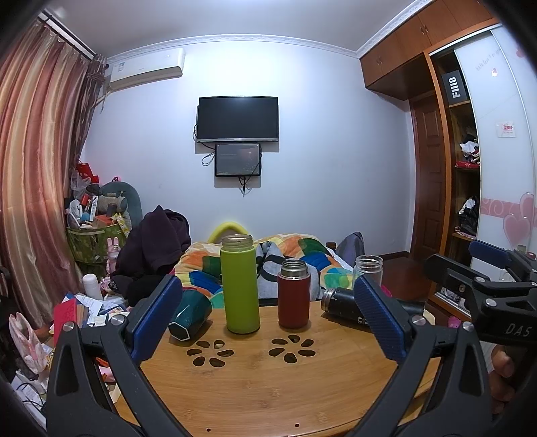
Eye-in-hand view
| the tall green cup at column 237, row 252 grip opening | 6.0 centimetres |
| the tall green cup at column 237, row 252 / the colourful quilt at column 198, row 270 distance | 59.4 centimetres |
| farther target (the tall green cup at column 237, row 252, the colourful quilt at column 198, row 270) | The colourful quilt |
